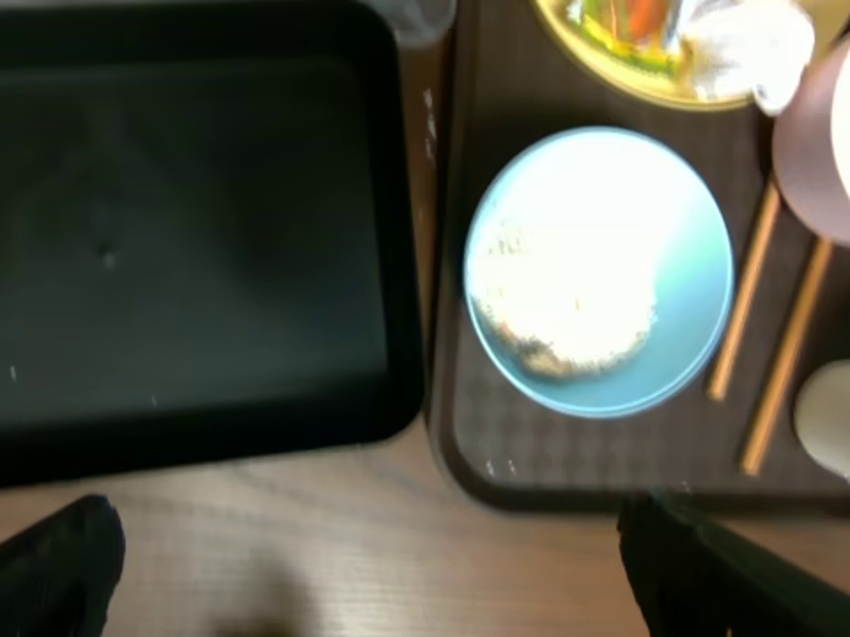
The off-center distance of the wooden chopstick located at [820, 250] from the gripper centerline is 23.8 centimeters right.
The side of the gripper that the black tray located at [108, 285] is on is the left.
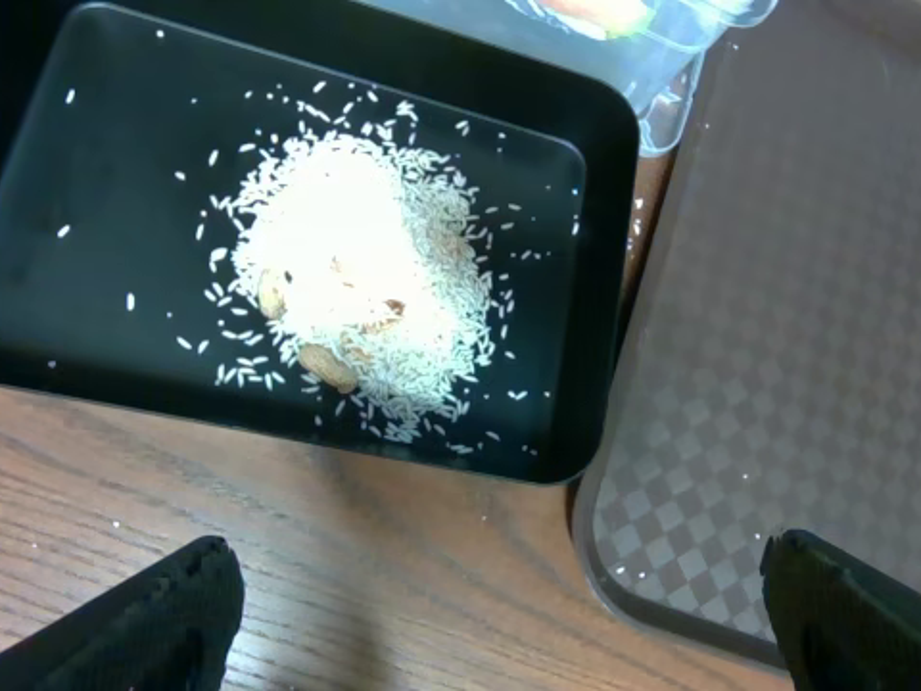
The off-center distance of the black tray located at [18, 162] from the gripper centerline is 19.9 centimeters left.
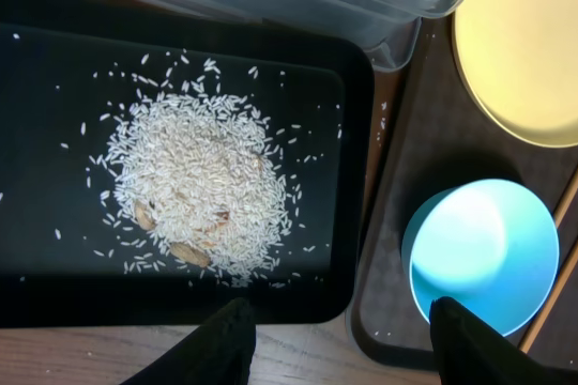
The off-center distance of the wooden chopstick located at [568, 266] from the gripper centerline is 20.9 centimeters right.
